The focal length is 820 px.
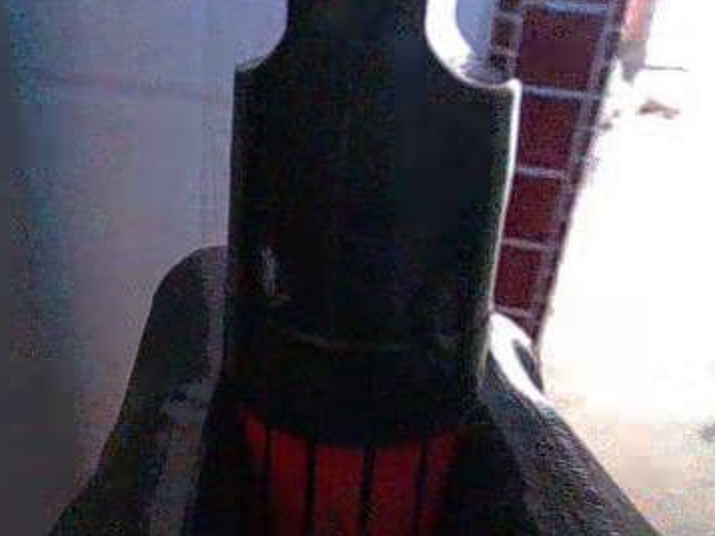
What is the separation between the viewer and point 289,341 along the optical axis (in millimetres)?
66

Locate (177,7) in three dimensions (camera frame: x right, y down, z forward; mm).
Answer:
(-110, -159, 502)

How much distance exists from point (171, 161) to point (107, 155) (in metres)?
0.048

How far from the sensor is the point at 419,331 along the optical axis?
6.6 cm

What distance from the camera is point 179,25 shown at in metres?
0.507

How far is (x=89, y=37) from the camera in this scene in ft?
1.703

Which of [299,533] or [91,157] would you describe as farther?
[91,157]

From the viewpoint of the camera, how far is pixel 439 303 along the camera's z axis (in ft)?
0.216

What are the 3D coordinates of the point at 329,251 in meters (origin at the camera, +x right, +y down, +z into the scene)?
(-0.002, -0.001, 0.063)

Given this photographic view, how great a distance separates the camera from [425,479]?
0.070 metres

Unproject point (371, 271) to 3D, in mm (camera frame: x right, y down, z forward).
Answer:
(1, 0, 64)

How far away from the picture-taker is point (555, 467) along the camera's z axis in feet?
0.227

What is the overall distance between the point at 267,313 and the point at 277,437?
0.011 metres

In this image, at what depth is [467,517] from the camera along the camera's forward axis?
0.231 feet

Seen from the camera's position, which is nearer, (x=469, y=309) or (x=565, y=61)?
(x=469, y=309)

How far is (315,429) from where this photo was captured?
67 mm

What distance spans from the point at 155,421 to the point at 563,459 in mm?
35
